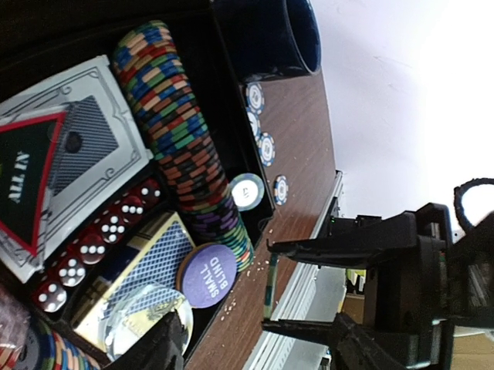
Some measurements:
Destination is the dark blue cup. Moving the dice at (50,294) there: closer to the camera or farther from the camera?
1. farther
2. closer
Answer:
1
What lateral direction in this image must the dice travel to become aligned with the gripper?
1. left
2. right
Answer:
2
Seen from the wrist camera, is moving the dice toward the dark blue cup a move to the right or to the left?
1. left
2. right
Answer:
2
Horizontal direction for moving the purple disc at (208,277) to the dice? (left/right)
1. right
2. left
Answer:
2
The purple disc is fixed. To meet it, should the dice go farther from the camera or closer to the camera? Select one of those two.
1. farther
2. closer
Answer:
1
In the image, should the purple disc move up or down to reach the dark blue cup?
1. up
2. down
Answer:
1
